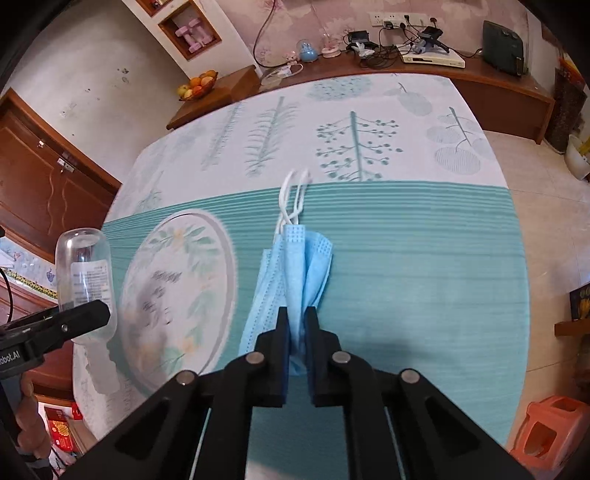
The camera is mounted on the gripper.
Need the closer of pixel (407, 294) and pixel (193, 312) to the camera.
pixel (407, 294)

Guess how far pixel (180, 249) is from the lens.
roughly 0.218 m

Give me the depth of pixel (117, 270).
roughly 0.268 m

